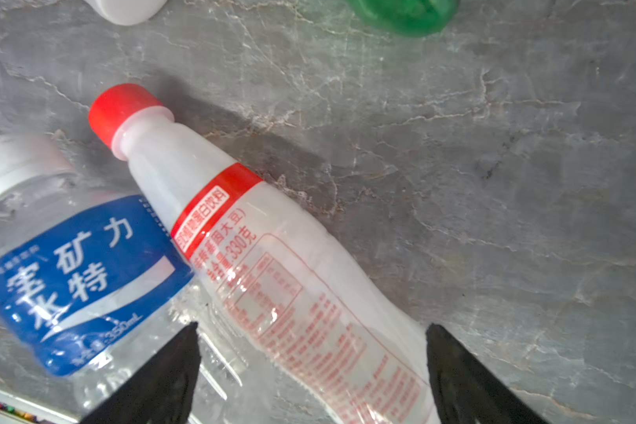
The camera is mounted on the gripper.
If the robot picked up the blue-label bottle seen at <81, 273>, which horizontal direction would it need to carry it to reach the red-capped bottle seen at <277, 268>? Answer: right
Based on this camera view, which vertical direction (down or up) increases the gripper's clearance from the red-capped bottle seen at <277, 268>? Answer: down
